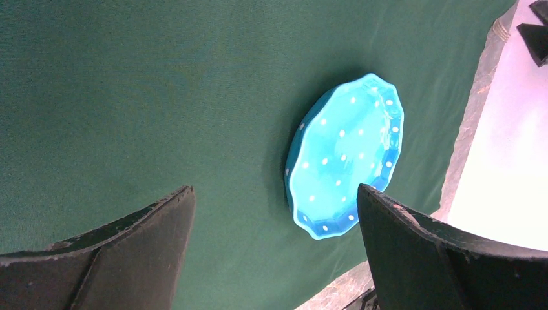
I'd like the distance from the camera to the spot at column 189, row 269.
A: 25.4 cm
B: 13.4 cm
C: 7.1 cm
A
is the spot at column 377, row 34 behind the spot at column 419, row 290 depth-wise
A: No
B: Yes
B
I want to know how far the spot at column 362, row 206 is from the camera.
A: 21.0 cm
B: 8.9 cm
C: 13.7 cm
C
